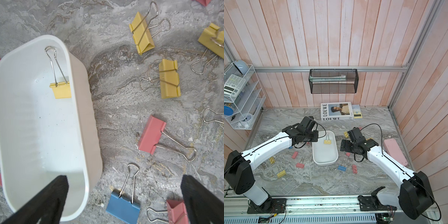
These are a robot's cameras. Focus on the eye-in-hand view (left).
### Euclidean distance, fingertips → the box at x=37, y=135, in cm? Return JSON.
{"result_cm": 23.8}

